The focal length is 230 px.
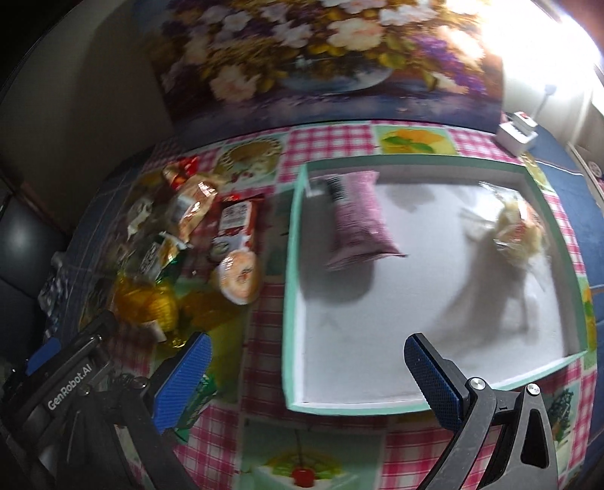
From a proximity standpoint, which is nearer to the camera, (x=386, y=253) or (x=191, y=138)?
(x=386, y=253)

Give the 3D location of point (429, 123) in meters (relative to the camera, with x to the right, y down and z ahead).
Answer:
(0.193, -0.221, 0.273)

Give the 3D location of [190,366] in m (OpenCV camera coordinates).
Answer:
(-0.049, 0.043, 0.082)

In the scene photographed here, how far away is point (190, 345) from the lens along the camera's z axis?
0.292 feet

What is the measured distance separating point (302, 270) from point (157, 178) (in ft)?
1.23

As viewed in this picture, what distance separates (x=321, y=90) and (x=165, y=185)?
27.6 centimetres

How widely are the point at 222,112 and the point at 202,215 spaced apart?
20.6 centimetres

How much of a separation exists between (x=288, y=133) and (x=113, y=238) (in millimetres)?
370

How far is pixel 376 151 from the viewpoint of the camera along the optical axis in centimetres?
26.1

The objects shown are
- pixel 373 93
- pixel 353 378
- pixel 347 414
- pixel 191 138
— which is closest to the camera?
pixel 347 414

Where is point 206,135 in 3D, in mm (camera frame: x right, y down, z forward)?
(-184, -240, 351)

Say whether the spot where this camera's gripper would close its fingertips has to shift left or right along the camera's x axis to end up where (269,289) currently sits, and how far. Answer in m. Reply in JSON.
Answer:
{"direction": "left", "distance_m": 0.034}

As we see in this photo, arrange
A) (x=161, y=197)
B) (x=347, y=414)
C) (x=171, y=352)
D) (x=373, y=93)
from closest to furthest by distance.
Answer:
1. (x=347, y=414)
2. (x=171, y=352)
3. (x=373, y=93)
4. (x=161, y=197)

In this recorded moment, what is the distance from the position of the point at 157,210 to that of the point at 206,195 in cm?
13.1

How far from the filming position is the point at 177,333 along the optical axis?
20.7 cm

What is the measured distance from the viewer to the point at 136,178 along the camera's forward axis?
0.40 m

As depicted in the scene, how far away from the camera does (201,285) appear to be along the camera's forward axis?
9.05 inches

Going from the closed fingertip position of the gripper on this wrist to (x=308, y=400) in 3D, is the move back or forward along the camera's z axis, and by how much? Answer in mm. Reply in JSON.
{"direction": "forward", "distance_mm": 30}

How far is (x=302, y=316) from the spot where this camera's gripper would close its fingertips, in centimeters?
5.9

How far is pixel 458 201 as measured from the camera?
20.2 cm

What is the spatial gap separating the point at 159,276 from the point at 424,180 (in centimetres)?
31.2

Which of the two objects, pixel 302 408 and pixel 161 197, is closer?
pixel 302 408

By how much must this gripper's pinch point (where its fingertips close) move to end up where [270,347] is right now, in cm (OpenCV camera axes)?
(-3.1, 3.3, 5.8)

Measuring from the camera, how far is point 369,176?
0.657 ft

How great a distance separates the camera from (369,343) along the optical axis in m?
0.17

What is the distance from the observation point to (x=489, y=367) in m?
0.13

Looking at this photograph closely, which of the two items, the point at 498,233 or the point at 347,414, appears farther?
the point at 498,233
